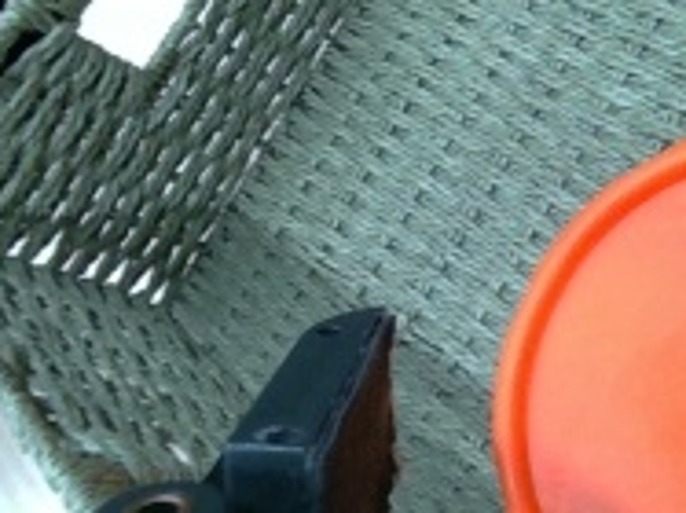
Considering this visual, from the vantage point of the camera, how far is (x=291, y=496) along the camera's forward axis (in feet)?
0.235

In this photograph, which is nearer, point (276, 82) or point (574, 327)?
point (574, 327)

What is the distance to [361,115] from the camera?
333mm

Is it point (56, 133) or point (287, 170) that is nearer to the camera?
point (56, 133)

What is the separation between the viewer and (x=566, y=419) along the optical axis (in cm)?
21.6

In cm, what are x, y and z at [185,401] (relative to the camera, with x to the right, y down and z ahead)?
(-5.1, 4.9, 27.6)

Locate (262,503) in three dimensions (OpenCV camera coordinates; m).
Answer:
(-0.007, 0.022, 0.073)

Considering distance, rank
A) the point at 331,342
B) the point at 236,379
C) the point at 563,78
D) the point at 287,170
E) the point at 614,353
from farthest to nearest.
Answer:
the point at 287,170
the point at 236,379
the point at 563,78
the point at 614,353
the point at 331,342

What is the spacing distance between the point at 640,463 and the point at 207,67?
220mm

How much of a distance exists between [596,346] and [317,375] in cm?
15.0

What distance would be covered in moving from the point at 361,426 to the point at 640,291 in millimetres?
150

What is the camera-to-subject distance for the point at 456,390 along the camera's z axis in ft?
0.855

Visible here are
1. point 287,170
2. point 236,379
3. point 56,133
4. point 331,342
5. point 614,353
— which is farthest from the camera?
point 287,170

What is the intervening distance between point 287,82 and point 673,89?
0.167m

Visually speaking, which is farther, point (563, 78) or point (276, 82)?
point (276, 82)

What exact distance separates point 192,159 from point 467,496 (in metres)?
0.178

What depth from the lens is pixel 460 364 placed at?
263mm

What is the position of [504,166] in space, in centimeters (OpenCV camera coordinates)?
(5.7, -3.2, 27.8)

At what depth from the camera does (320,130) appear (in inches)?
13.61

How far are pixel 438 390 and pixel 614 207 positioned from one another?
0.288ft

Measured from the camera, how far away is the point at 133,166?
0.327 meters

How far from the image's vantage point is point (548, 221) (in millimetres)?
259

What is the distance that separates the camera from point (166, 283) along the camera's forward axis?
0.359 m
